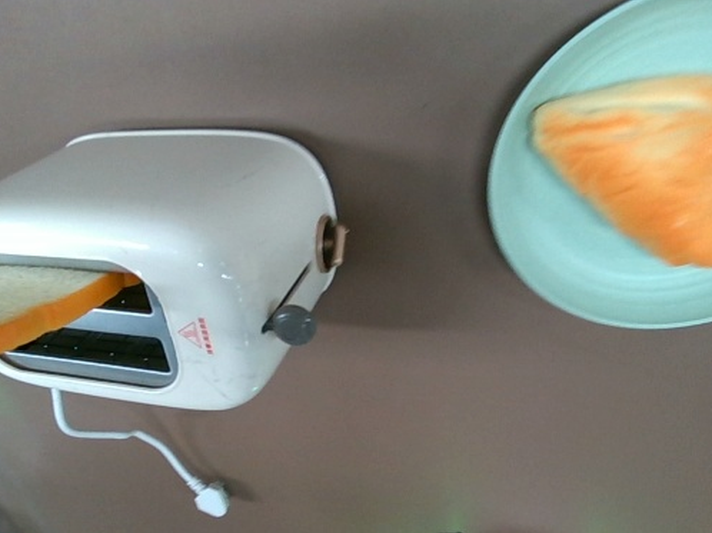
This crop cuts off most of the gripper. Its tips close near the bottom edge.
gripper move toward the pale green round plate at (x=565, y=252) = 0.174m to the right / 0.086m up / 0.225m forward
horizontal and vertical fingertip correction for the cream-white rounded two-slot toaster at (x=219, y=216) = 0.041m to the left / 0.101m up
